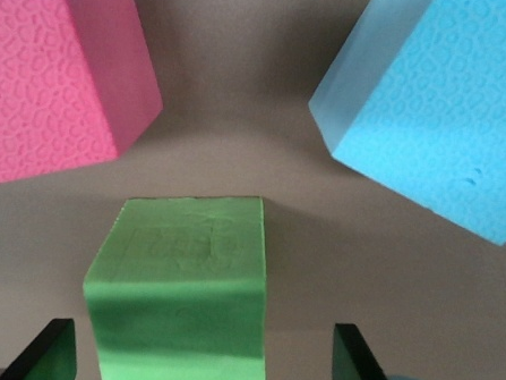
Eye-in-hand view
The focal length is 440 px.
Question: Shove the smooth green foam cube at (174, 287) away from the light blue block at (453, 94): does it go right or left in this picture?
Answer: Left

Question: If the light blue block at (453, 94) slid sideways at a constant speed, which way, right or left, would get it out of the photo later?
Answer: Left

